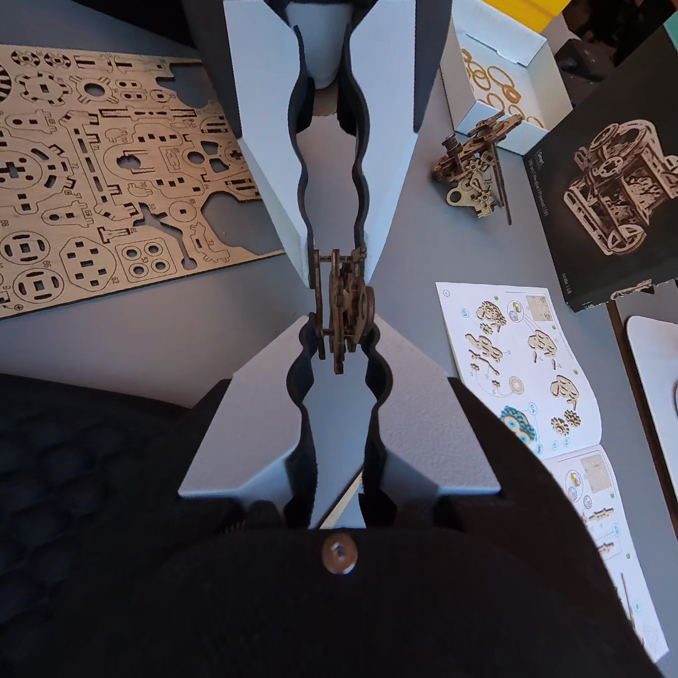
- sensor-to-surface at (418,72) distance: 0.115 m.
- the surface at (599,468) depth (from camera): 0.252 m.
- farther item, the surface at (665,611) vs the surface at (112,465): The surface at (665,611).
